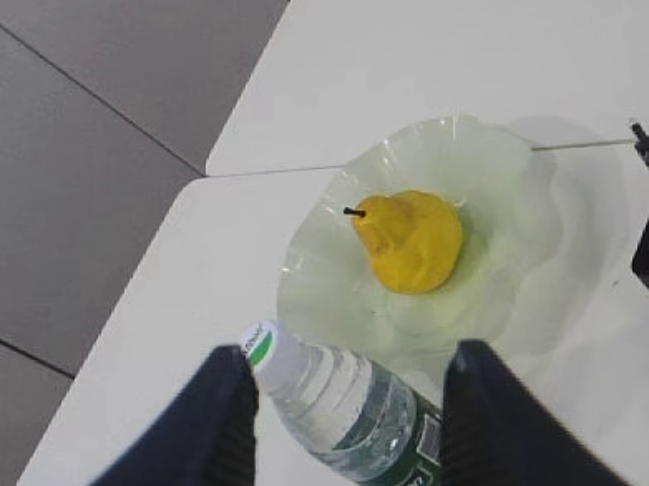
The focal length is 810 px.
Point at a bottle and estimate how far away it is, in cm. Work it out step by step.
Pixel: (354, 417)
Endpoints: (322, 460), (382, 366)
Span in pixels = √((382 − 322)² + (460 − 366)²) = 112 px
Physical span ≈ 5.6 cm
Depth = focal length × physical span / span in pixels = 810 × 5.6 / 112 = 40.5 cm
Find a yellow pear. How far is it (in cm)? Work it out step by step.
Pixel: (409, 231)
Endpoints: (393, 195), (436, 287)
Span in pixels = √((436 − 393)² + (287 − 195)²) = 102 px
Physical span ≈ 7.2 cm
Depth = focal length × physical span / span in pixels = 810 × 7.2 / 102 = 57.2 cm
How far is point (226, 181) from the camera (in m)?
0.900
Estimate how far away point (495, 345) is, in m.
0.531
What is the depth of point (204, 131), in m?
1.544
